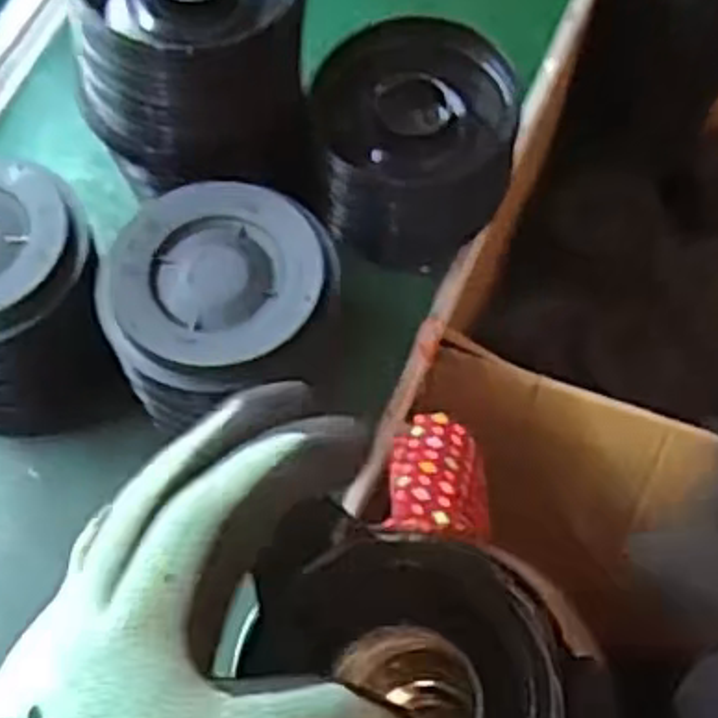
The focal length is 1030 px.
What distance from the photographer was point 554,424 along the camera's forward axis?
641mm

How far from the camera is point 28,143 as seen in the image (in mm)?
686

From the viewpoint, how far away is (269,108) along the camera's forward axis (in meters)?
0.590

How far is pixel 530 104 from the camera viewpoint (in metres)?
0.702

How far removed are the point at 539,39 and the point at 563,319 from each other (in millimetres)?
256

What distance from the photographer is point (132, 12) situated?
0.561 meters

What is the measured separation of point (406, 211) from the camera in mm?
630

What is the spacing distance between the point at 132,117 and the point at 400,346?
7.89 inches

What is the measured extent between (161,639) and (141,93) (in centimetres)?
42.3

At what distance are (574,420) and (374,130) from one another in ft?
0.704

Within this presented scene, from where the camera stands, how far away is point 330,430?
0.259 meters

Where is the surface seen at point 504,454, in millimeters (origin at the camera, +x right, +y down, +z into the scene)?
(93, 62, 654)

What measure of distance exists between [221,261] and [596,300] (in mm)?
430

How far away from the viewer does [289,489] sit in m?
0.249

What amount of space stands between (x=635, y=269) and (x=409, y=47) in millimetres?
341

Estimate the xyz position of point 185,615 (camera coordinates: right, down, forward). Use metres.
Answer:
(-0.039, 0.058, 0.228)

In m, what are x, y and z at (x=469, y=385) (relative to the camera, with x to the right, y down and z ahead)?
(0.069, 0.018, 0.649)

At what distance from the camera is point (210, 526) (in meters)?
0.234
